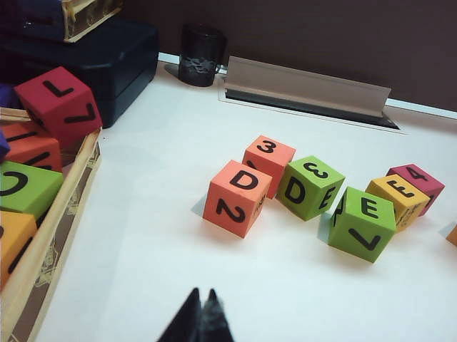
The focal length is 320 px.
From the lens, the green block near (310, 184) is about 35.8 centimeters away.
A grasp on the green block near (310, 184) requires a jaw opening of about 6.9 centimeters.
